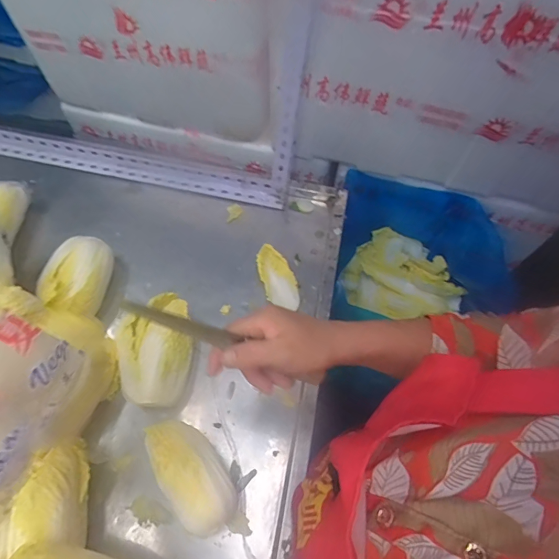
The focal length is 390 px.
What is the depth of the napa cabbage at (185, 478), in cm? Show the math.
Opposite edges: (160, 422), (223, 528)
True span ≈ 14.7 cm
Span in the image = √((223 − 160)² + (528 − 422)²) = 123 px
Depth = focal length × true span ÷ span in the image = 390 × 14.7 ÷ 123 = 46.6 cm
